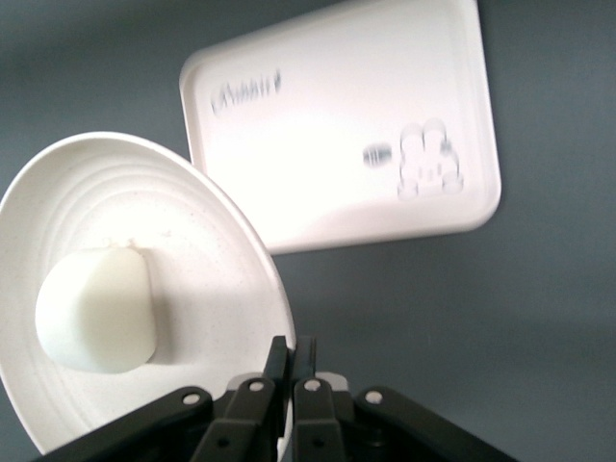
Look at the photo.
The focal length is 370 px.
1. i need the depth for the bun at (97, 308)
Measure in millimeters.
~172 mm
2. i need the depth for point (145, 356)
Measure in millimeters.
~194 mm
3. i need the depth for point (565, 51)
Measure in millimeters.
~310 mm
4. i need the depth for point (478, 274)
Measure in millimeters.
~345 mm
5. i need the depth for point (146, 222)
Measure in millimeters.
~192 mm
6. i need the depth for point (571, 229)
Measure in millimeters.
~319 mm
